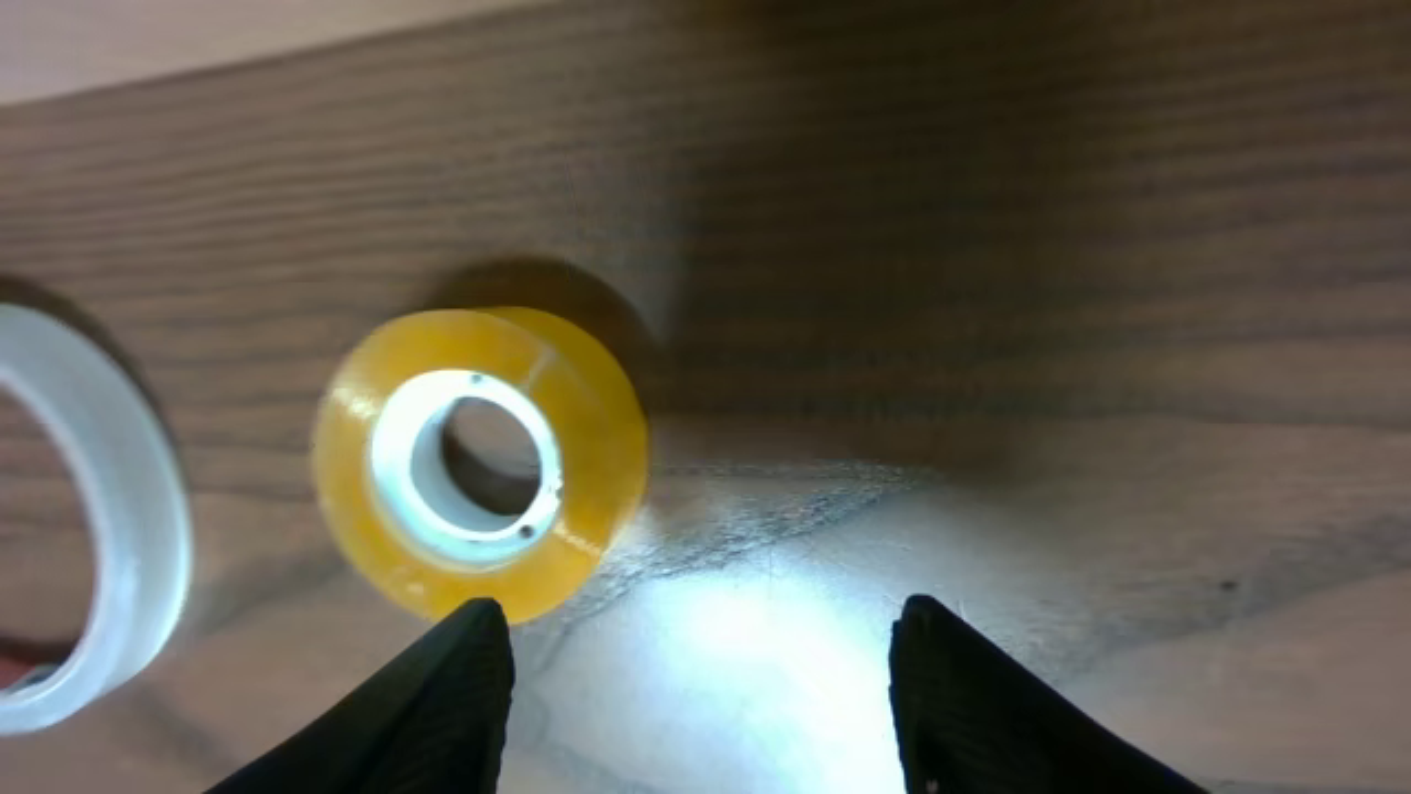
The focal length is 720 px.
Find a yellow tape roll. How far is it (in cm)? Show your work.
Position in the image: (444, 552)
Endpoints: (314, 465), (644, 465)
Apparent size = 644 - 314 = 330 px
True size ≈ 5.8 cm
Depth = focal length * true size / apparent size = 720 * 5.8 / 330 = 12.7 cm
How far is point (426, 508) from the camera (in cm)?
12.6
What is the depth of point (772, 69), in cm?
11.7
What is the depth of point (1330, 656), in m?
0.115
